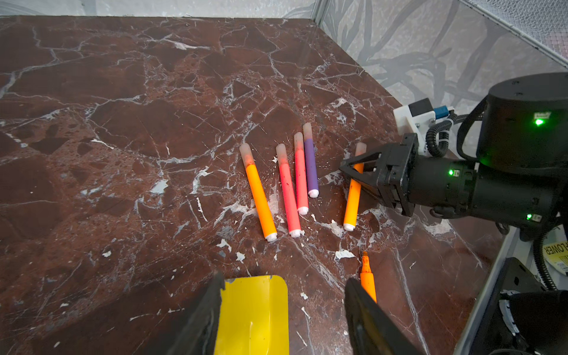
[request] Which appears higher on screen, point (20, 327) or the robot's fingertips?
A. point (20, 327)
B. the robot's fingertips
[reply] B
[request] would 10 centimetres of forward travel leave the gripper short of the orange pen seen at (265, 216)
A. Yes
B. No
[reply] A
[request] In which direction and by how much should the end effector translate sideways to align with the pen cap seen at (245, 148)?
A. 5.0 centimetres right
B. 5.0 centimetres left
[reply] B
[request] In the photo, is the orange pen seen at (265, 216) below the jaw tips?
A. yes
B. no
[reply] B
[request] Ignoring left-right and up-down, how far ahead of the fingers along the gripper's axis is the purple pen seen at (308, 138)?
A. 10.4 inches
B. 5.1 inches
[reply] A
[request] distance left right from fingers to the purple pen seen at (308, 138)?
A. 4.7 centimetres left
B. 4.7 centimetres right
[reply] B
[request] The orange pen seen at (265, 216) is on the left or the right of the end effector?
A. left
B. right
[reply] A
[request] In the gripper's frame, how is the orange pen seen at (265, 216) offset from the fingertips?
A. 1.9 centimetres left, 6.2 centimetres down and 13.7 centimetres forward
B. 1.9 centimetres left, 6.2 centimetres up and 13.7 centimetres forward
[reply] A
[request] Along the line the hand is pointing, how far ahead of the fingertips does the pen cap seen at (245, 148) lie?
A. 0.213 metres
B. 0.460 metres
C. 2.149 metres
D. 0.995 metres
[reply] A
